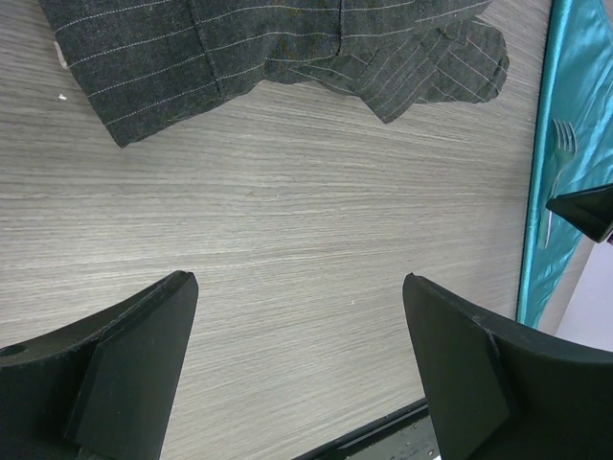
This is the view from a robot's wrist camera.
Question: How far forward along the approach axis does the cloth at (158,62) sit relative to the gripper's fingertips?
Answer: ~6.6 cm.

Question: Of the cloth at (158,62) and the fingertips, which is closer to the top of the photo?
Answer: The cloth at (158,62).

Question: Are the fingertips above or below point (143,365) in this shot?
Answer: Above.

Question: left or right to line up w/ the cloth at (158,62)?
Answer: Left.

